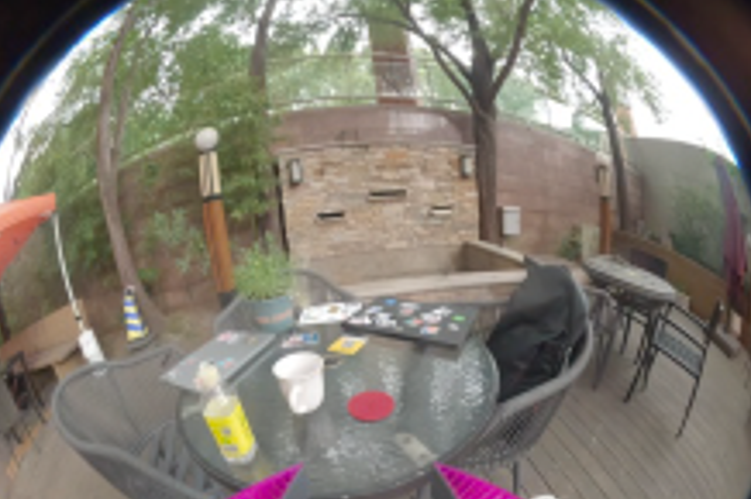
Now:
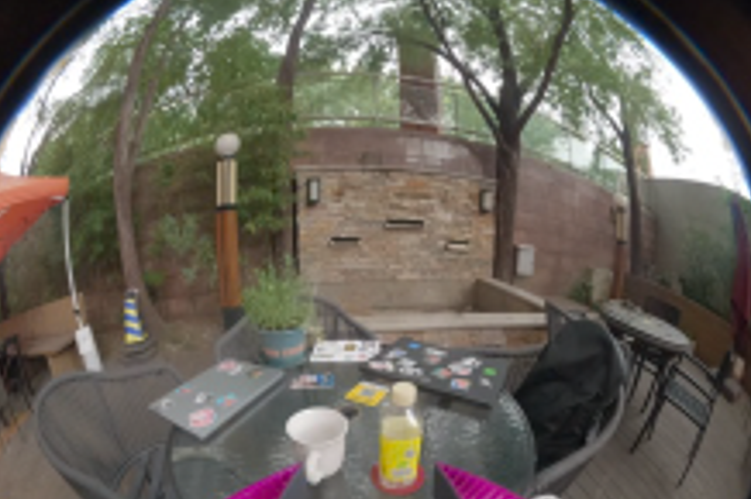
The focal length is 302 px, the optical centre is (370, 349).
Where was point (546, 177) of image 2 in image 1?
[525, 139]
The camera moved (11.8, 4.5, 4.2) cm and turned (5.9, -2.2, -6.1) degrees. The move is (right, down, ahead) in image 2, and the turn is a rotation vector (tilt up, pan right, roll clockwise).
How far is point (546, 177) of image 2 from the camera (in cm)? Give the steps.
Match in image 1: (525, 139)
Lens distortion: too large to triangulate
Depth by eye ≈ 323.6 cm
